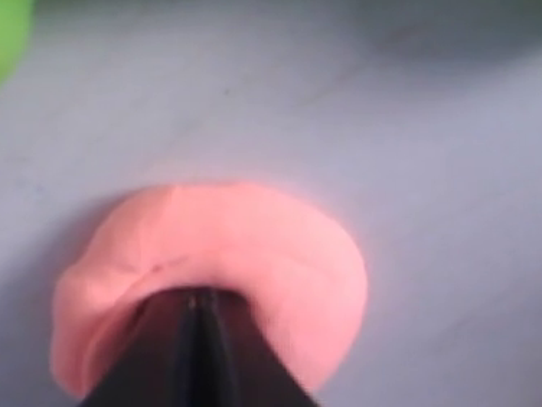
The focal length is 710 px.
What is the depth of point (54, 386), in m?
0.118
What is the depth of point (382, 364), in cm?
11.8
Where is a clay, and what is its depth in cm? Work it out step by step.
Pixel: (294, 267)
Edges: (53, 292), (367, 284)
Apparent size = sqrt((367 - 53)^2 + (292 - 284)^2) = 314 px
Real size: about 4.7 cm
Distance from the camera = focal length * real size / apparent size = 710 * 4.7 / 314 = 10.6 cm
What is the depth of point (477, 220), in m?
0.107
